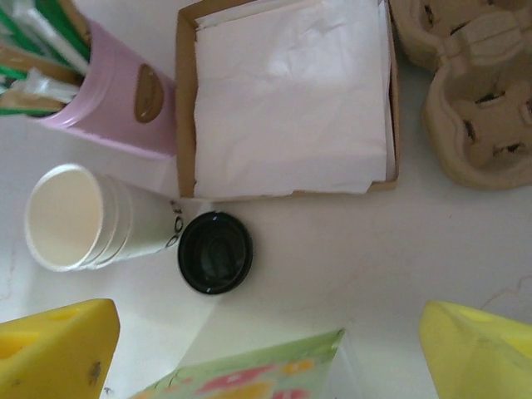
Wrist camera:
Operator: Relative to the pink cup, is a rightward gripper move in the camera view a move toward or away from it?
(A) away from (B) toward
Robot: (A) away from
Operator: Which appears later when sweeping across the photo from right to left, the pink cup or the cardboard carrier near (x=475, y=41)?
(A) the cardboard carrier (B) the pink cup
Robot: (B) the pink cup
Operator: In a top-to-bottom list of what's in the photo, would the pink cup be placed ahead of the cardboard carrier?
(A) no (B) yes
Robot: (A) no
Operator: If someone accidentally deleted half the image and the cardboard carrier vanished, which half went, right or left?
(A) right (B) left
Robot: (A) right
